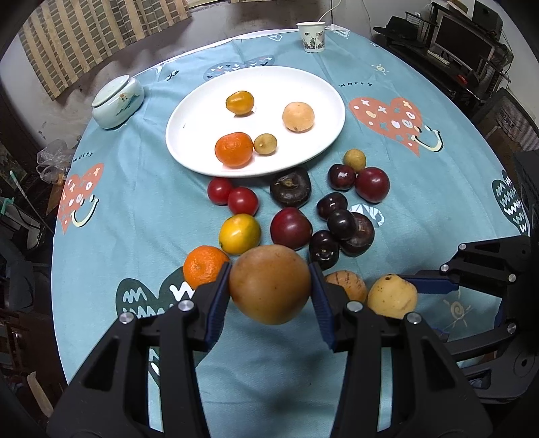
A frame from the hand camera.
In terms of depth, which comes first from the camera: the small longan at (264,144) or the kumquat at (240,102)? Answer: The small longan.
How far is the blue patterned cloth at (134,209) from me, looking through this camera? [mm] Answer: 237 mm.
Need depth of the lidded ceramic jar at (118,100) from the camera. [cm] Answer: 29.5 cm.
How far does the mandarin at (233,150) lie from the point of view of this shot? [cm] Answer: 21.6 cm.
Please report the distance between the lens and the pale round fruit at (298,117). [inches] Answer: 9.5 in.
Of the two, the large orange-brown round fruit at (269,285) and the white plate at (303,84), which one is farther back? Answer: The white plate.
